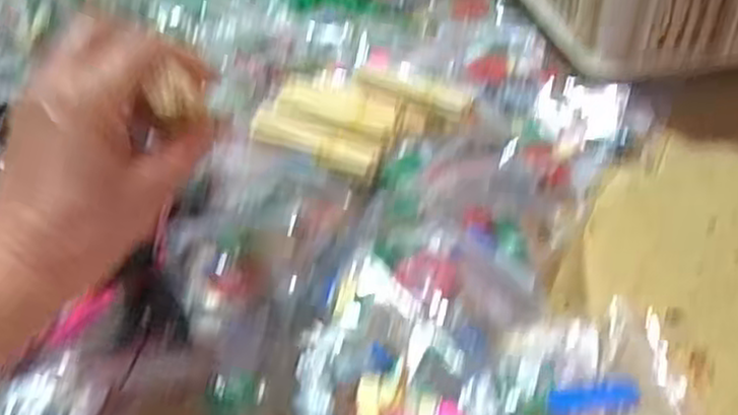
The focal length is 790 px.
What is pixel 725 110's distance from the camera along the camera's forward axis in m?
0.555

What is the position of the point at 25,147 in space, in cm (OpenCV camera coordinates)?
(-13.5, -2.4, 30.9)

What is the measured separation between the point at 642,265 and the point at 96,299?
0.978ft

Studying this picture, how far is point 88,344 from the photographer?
1.276 feet

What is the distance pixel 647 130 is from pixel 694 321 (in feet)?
0.563

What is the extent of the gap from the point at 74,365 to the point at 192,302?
0.072 metres

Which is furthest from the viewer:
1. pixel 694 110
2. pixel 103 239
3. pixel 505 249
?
pixel 694 110

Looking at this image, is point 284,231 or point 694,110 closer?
point 284,231

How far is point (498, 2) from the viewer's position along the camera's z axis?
2.321 feet

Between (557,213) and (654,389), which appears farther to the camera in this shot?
(557,213)

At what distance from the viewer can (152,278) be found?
0.410 m

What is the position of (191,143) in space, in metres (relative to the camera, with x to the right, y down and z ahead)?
(-0.080, -0.029, 0.352)

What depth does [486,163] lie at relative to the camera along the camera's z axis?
0.482m

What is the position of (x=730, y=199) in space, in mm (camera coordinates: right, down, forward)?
(221, -5, 486)

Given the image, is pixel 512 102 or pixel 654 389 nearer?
pixel 654 389

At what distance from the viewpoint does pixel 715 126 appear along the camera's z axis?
542 millimetres

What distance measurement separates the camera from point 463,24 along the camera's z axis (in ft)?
2.278

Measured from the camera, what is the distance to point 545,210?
476 millimetres

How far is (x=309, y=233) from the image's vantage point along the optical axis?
45.3cm

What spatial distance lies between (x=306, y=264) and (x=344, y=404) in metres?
0.099

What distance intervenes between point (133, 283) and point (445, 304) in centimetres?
15.9

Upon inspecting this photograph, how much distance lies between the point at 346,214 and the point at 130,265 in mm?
126

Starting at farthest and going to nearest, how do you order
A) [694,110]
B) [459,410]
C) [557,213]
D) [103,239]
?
[694,110] > [557,213] > [459,410] > [103,239]
